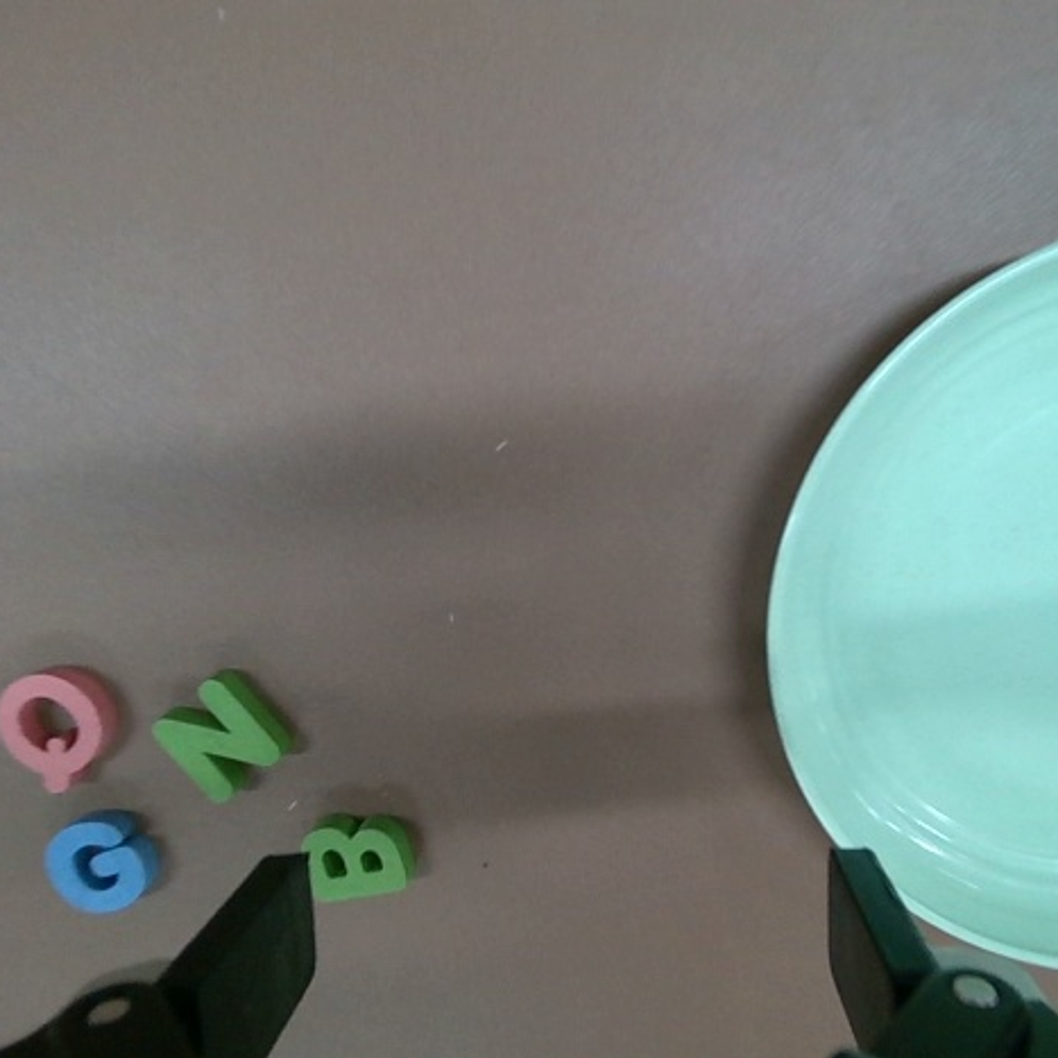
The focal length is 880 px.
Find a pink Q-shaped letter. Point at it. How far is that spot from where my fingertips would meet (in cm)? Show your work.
Where the fingertips would meet: at (570, 866), depth ~ 16.4 cm
Pink Q-shaped letter: at (57, 757), depth ~ 26.4 cm
Ahead = object depth - fingertip depth = 26.4 - 16.4 = 10.0 cm
Right of the fingertips ~ -16.3 cm
Down from the fingertips ~ 0.4 cm
Distance = sqrt(ahead**2 + right**2 + down**2) = sqrt(10.0**2 + (-16.3)**2 + 0.4**2) = 19.1 cm
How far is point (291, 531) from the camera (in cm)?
25.2
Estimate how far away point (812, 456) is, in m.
0.24
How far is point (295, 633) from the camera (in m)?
0.26
